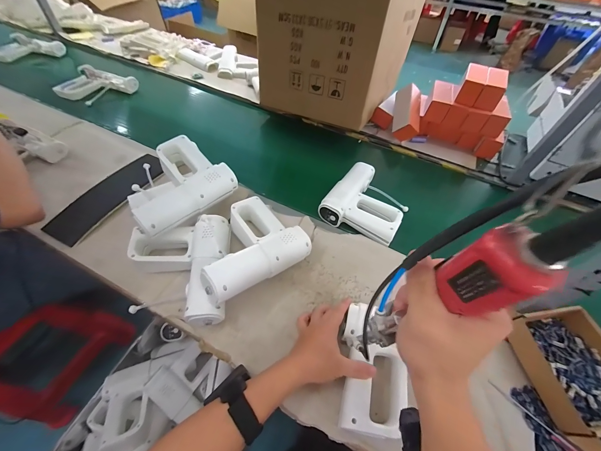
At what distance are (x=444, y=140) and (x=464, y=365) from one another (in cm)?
86.7

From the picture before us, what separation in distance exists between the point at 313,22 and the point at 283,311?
28.19 inches

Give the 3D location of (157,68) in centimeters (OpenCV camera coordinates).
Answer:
(-62.7, -69.1, 112.0)

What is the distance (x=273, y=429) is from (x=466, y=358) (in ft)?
3.224

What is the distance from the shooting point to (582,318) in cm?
45.1

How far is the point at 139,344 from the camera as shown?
2.560 feet

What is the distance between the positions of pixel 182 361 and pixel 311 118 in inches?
31.52

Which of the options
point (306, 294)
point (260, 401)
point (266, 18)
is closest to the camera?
point (260, 401)

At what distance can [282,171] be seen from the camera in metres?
1.031

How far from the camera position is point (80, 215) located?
1.989 ft

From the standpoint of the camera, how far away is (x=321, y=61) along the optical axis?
715mm

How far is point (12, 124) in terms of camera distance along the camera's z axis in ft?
2.498

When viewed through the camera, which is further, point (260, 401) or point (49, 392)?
point (49, 392)

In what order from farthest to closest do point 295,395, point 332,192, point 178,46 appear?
point 178,46
point 332,192
point 295,395

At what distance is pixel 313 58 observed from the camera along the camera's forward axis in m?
0.718

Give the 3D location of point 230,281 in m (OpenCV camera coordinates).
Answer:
(-0.110, 0.089, 0.404)

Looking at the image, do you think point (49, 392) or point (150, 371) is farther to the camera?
point (49, 392)

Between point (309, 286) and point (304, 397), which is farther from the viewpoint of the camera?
point (309, 286)

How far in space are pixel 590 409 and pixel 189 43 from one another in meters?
1.770

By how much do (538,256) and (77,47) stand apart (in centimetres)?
180.8

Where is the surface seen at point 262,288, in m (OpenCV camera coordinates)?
(-0.073, 0.122, 0.496)

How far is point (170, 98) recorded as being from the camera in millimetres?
1369

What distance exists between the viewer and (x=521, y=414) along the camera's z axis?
39.7 cm
